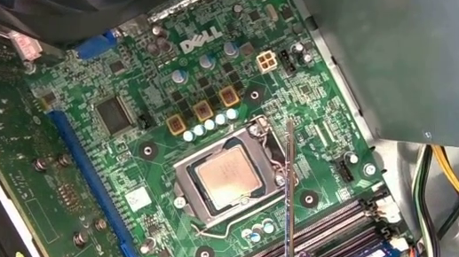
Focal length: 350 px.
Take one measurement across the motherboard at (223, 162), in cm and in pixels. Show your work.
Real size ≈ 18.3 cm
Opposite edges: (28, 229), (354, 118)
Size in the image = √((354 - 28)² + (229 - 118)²) = 344 px
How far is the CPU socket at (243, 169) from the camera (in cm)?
21.7
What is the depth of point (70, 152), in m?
0.20
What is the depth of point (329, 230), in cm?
22.5
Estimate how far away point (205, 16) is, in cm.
22.0
